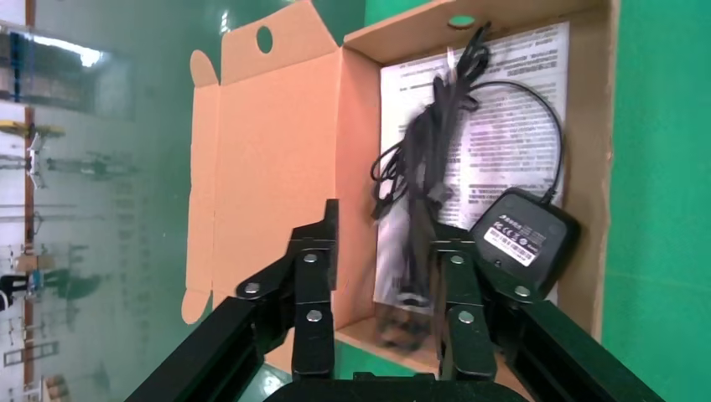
the white printed sheet at (503, 126) depth value: 23.4 centimetres.
the mouse at (523, 239) depth value: 21.0 centimetres.
the surface at (649, 123) depth value: 18.7 centimetres.
the surface at (545, 142) depth value: 21.8 centimetres.
the surface at (654, 195) depth value: 18.7 centimetres.
